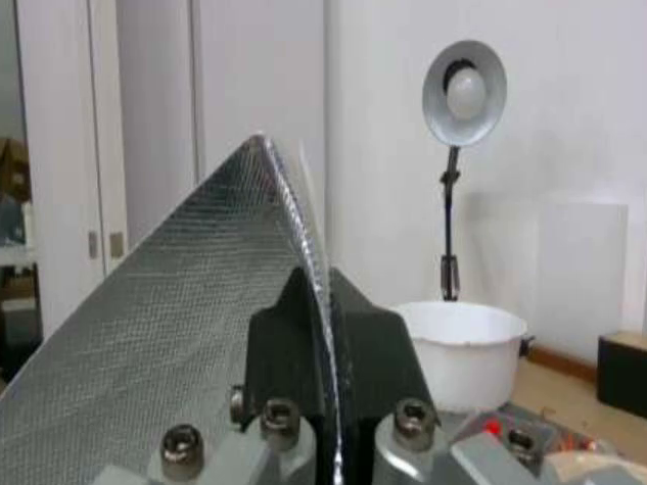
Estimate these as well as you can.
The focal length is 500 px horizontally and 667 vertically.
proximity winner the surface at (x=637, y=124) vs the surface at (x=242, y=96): the surface at (x=637, y=124)
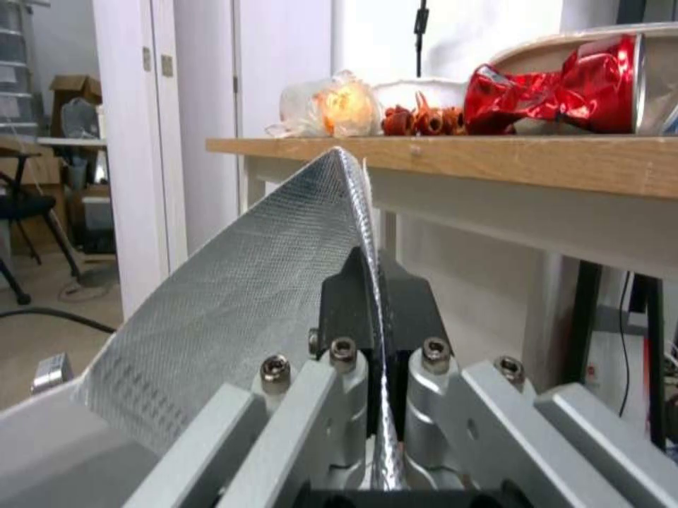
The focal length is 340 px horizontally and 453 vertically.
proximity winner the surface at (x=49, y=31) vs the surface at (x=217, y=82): the surface at (x=217, y=82)
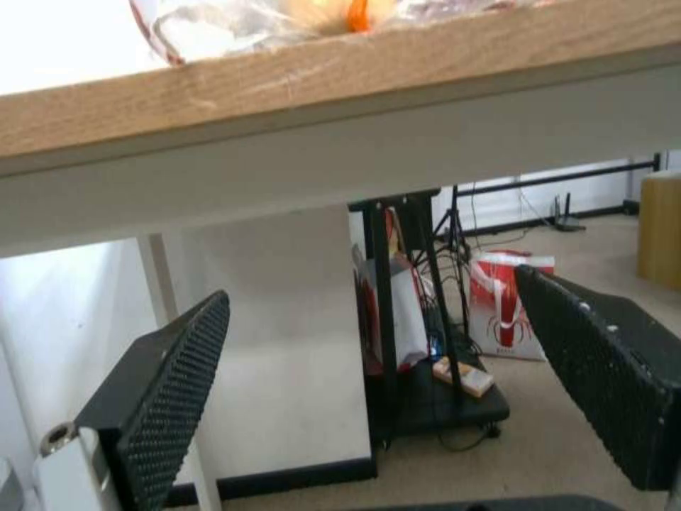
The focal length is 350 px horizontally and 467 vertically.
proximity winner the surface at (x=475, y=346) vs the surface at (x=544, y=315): the surface at (x=544, y=315)
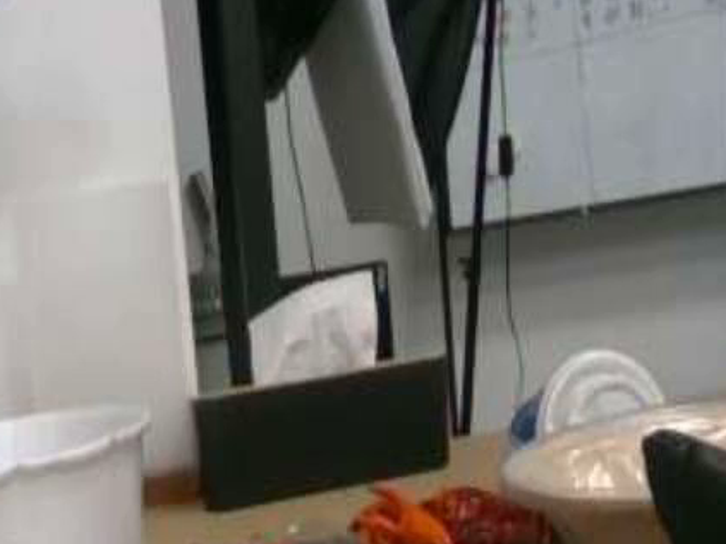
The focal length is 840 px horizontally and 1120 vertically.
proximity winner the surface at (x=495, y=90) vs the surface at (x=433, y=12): the surface at (x=433, y=12)
